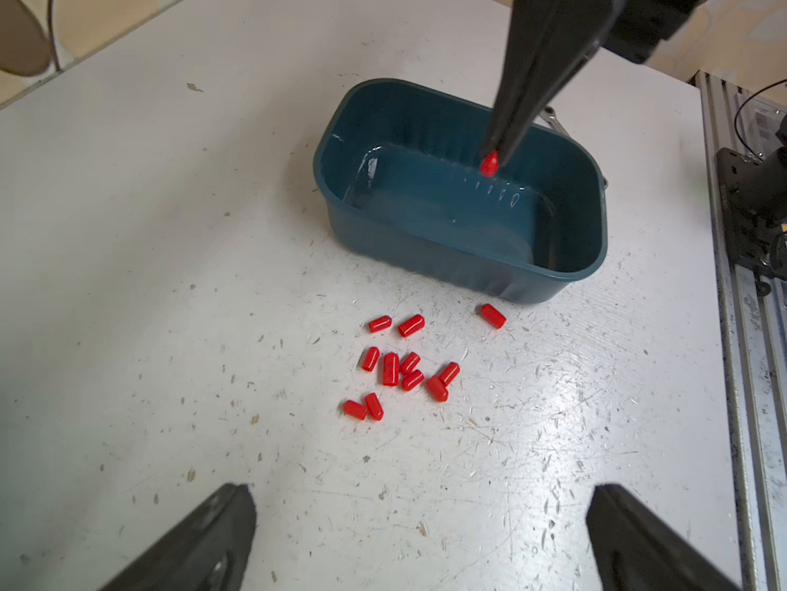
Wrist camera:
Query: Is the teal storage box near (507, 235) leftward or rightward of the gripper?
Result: right
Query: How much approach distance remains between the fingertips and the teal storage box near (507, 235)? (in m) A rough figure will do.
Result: 0.29
